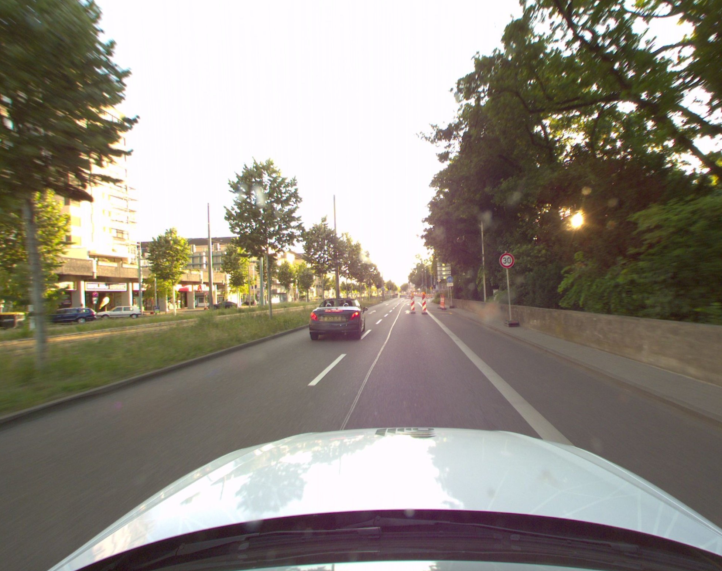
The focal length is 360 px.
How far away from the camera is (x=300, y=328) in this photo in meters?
15.7

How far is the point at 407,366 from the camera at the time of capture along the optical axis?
7.37 m

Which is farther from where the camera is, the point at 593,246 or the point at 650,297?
the point at 593,246

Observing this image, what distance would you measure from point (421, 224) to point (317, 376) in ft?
88.4

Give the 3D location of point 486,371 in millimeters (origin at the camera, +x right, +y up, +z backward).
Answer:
(2395, -1601, -6471)

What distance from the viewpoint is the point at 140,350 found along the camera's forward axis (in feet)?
30.2

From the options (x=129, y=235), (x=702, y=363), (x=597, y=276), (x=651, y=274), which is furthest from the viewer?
(x=129, y=235)

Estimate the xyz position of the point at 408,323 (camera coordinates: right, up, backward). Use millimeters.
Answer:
(2446, -1881, -17536)

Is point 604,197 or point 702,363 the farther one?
point 604,197

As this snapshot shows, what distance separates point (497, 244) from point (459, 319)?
4.59 metres

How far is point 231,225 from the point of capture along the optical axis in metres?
15.9

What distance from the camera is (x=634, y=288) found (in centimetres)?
774

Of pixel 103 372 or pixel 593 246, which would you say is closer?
pixel 103 372

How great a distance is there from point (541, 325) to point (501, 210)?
926cm

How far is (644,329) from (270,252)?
14.2 metres

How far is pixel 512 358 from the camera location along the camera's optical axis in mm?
7711

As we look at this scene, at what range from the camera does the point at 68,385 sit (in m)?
5.95

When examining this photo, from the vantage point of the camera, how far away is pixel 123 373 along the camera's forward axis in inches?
271

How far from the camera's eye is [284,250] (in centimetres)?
1735

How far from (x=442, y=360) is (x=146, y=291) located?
161 feet

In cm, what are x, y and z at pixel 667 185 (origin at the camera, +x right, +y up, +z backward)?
(733, 235, -780)

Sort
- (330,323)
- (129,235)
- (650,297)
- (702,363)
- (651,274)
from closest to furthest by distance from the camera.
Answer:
(702,363) → (650,297) → (651,274) → (330,323) → (129,235)

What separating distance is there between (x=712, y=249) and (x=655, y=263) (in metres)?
1.45
